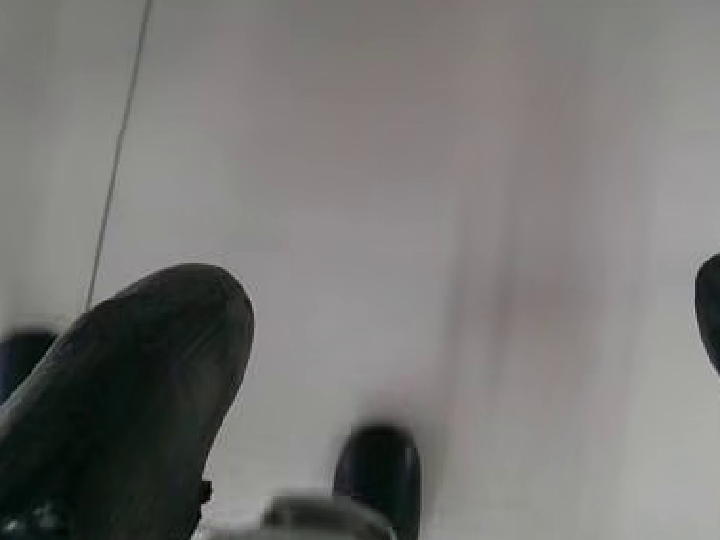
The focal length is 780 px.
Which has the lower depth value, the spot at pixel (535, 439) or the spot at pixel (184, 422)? The spot at pixel (184, 422)
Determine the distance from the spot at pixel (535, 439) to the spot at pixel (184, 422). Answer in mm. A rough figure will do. 576mm
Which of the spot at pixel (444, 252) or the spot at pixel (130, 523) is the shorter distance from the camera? The spot at pixel (130, 523)
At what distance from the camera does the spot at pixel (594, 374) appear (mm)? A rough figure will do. 622mm
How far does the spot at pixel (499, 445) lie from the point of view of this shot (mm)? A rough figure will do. 623mm
